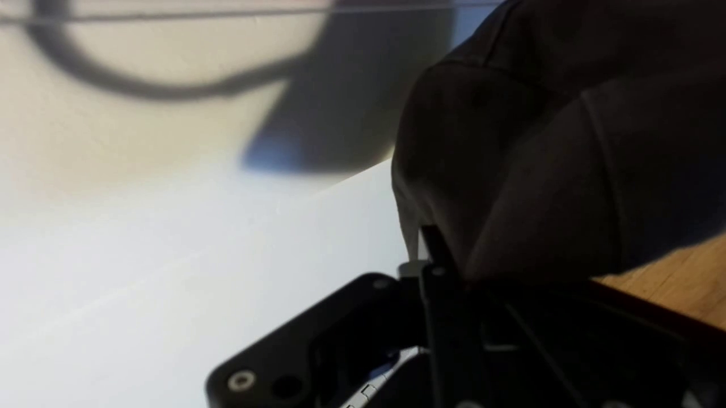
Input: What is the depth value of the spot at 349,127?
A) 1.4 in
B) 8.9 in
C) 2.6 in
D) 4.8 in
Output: B
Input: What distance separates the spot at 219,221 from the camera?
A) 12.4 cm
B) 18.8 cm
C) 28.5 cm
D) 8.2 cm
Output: B
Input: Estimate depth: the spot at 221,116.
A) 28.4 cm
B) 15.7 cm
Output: B
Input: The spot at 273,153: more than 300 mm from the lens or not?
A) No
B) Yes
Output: A
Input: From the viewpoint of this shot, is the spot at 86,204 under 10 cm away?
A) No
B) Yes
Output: A
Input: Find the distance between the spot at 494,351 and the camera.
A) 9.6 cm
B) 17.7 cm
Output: A
